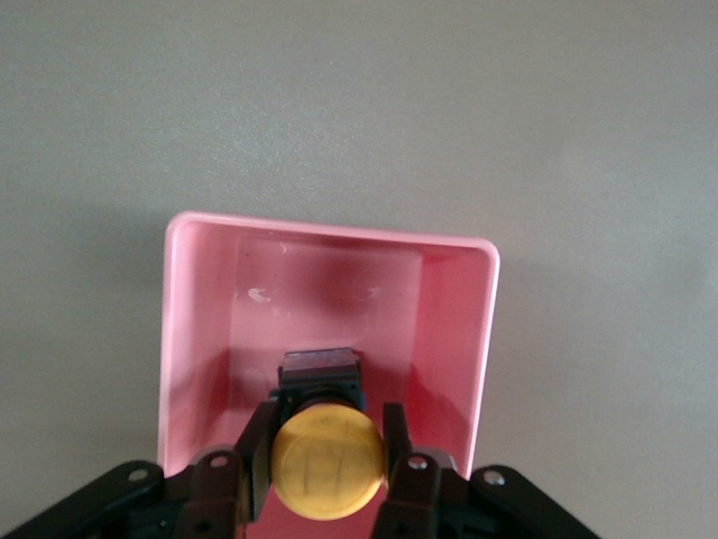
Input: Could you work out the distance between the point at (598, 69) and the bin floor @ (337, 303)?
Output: In the real scene, the point at (598, 69) and the bin floor @ (337, 303) are separated by 172 mm, point to point.
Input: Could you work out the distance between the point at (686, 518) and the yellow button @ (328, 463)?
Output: In the real scene, the point at (686, 518) and the yellow button @ (328, 463) are separated by 244 mm, point to point.
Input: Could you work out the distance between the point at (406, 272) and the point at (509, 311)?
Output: In the real scene, the point at (406, 272) and the point at (509, 311) are separated by 59 mm, point to point.
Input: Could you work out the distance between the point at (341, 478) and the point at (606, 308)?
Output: In the real scene, the point at (341, 478) and the point at (606, 308) are separated by 170 mm, point to point.
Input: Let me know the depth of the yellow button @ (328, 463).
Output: The depth of the yellow button @ (328, 463) is 138 mm.
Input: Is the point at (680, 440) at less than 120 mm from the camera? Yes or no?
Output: no
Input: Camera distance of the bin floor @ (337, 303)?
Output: The estimated depth of the bin floor @ (337, 303) from the camera is 212 mm.
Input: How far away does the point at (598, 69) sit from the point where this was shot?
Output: The depth of the point at (598, 69) is 211 mm.
